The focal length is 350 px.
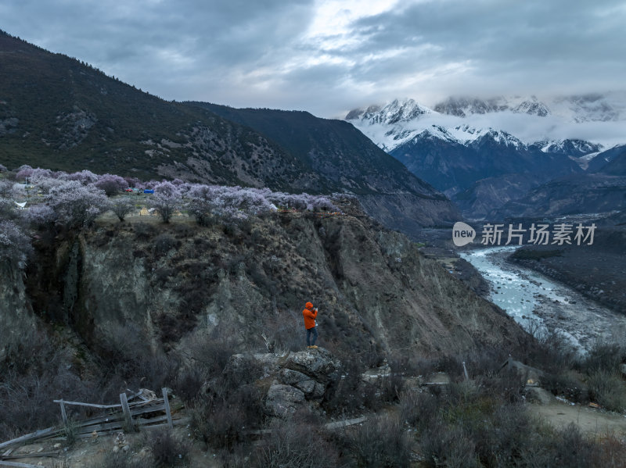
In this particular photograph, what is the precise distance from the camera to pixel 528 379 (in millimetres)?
11172

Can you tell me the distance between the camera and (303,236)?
105 ft

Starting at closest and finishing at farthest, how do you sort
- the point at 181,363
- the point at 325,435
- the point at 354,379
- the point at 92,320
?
the point at 325,435, the point at 354,379, the point at 181,363, the point at 92,320

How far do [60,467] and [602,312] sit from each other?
79.0 metres

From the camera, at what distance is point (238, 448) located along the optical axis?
6559mm

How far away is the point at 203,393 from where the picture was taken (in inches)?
328

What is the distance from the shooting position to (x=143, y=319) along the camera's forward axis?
60.2 ft

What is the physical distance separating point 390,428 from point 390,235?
1383 inches

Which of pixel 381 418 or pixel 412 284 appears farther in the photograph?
pixel 412 284

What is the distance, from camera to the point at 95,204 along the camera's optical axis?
21812mm

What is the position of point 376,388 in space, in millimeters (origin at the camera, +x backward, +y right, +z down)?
(-10164, 1826, 4437)

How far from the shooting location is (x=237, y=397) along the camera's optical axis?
25.3 ft

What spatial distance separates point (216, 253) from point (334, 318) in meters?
8.72

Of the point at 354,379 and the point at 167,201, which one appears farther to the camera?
the point at 167,201

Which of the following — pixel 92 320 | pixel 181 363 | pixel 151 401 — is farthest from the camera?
pixel 92 320

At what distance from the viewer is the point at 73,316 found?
58.4 feet

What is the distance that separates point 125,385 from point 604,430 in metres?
12.4

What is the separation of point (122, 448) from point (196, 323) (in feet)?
39.3

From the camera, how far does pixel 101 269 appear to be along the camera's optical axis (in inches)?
756

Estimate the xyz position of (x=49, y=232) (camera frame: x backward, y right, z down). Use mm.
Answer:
(-19938, -14792, -88)

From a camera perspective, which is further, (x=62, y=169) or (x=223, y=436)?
(x=62, y=169)

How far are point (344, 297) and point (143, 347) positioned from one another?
16580mm

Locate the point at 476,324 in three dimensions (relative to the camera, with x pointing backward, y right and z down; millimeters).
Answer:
(-40312, 18532, 10310)
